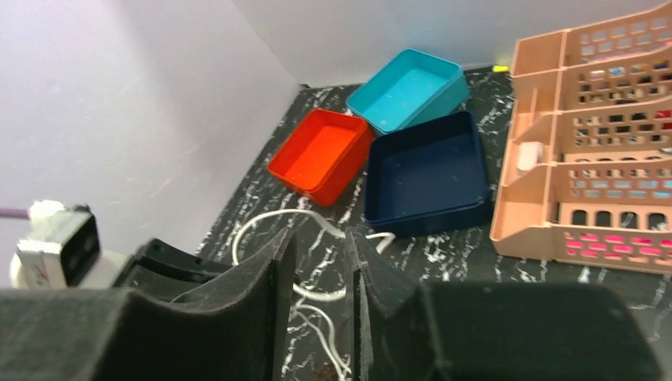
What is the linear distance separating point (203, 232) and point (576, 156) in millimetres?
787

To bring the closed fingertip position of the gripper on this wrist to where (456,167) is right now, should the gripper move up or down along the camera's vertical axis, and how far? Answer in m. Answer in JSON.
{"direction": "up", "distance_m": 0.061}

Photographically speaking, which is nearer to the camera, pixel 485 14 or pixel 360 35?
pixel 485 14

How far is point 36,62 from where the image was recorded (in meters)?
0.610

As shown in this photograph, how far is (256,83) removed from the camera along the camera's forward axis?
94.0cm

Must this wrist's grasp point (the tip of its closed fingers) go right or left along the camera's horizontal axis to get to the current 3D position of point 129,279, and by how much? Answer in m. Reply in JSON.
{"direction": "left", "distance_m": 0.134}

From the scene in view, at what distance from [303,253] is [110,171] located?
0.450 m

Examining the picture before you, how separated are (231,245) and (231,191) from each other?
0.177 m

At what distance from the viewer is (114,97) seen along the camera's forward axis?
70.4 cm

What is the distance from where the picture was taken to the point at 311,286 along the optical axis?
1.949ft

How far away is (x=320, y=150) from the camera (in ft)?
2.594

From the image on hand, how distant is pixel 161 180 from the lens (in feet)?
2.610

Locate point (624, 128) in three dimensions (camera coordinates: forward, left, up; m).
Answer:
(0.432, -0.367, 0.083)

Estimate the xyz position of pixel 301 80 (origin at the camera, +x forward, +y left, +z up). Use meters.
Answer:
(1.009, 0.103, 0.333)

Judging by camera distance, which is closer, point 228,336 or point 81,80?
point 228,336

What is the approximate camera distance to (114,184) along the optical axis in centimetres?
72.8

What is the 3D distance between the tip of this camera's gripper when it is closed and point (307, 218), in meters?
0.547

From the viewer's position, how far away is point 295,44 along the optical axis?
0.893 meters

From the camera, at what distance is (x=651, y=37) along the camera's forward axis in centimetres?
45.5

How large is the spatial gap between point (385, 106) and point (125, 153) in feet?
1.877

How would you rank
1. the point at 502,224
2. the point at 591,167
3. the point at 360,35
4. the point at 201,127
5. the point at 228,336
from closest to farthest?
the point at 228,336, the point at 591,167, the point at 502,224, the point at 360,35, the point at 201,127

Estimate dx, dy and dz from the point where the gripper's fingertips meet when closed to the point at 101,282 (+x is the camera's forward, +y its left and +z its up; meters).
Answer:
(0.088, 0.156, -0.044)

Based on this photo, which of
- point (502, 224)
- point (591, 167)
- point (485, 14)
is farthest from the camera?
point (485, 14)

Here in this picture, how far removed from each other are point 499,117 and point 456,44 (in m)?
0.193

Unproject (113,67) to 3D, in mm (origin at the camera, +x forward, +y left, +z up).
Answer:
(695, 456, 258)

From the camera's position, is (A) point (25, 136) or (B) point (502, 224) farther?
(A) point (25, 136)

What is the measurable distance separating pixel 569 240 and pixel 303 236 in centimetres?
43.8
